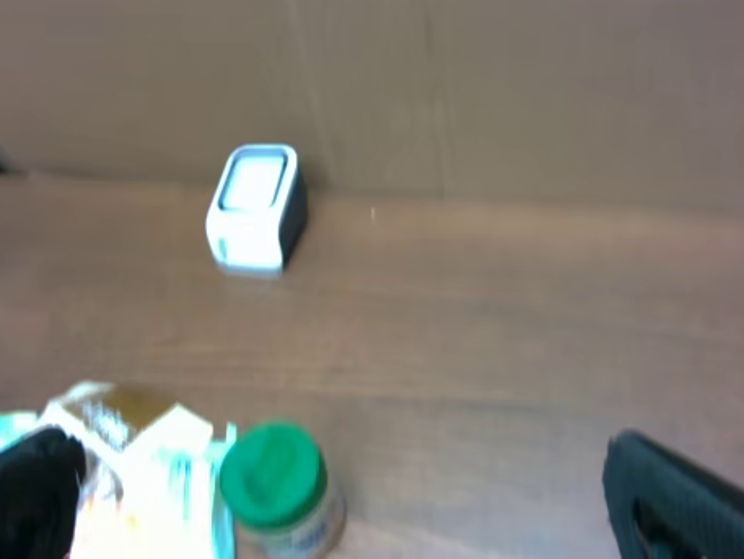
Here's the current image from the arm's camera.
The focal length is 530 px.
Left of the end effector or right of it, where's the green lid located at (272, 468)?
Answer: It's left for the green lid located at (272, 468).
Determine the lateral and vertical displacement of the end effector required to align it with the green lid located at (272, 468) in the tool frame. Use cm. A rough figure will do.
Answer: Move the gripper 5 cm to the left and 18 cm down.
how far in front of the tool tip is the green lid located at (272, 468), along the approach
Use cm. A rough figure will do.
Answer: About 18 cm along the axis.
